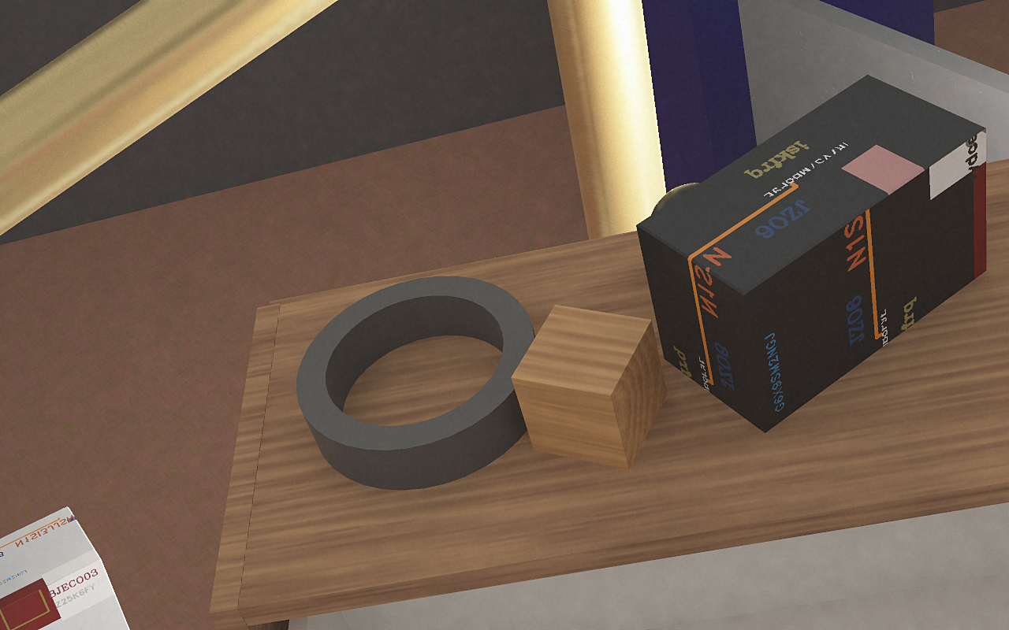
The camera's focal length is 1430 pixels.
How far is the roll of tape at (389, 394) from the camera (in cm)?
57.8
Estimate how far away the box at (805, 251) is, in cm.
55.2
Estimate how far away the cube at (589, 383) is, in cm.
56.0
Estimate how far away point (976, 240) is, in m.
0.57
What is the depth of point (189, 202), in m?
3.28
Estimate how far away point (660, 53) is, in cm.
209.8
